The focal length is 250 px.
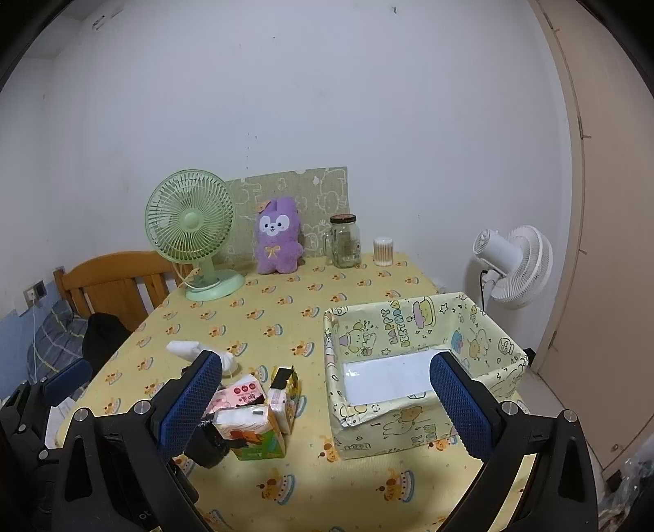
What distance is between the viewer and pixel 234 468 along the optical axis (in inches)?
8.15

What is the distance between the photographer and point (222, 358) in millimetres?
327

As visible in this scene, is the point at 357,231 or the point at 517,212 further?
the point at 517,212

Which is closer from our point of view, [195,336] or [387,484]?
[387,484]

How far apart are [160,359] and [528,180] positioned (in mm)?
1284

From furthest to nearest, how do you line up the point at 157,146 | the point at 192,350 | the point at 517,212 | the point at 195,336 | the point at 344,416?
the point at 517,212 > the point at 157,146 > the point at 195,336 > the point at 192,350 > the point at 344,416

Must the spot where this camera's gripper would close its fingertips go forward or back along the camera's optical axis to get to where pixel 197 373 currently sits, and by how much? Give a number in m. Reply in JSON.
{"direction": "back", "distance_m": 0.040}

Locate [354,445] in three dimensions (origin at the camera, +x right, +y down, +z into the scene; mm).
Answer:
(27, 148, 193)

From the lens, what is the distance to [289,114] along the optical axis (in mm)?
636

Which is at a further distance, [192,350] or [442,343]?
[442,343]

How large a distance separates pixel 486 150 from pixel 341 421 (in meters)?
0.943

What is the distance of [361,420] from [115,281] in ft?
3.666

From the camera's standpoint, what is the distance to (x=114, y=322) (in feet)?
2.332

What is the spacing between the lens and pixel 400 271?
2.159ft

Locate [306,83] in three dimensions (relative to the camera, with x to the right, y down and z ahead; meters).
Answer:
(-0.056, -0.606, 0.592)

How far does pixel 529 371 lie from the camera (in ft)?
3.389

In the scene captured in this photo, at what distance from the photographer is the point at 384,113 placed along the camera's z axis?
2.089 ft

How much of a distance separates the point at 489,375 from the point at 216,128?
87.8 centimetres

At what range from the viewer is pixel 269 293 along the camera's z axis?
60.6 cm

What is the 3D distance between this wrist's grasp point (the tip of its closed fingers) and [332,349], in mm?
119

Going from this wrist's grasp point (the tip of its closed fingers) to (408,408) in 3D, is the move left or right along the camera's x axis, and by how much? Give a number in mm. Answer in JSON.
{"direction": "right", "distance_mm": 64}

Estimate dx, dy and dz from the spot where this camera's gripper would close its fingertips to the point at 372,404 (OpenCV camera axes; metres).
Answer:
(0.035, 0.057, 0.045)

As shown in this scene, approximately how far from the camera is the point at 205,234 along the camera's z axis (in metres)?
0.521

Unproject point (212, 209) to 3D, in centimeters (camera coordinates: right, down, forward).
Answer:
(-25.3, -16.4, 51.3)

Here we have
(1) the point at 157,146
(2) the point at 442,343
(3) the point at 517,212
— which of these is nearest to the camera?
(2) the point at 442,343

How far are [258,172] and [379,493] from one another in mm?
802

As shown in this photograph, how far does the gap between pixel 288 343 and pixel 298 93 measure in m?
0.704
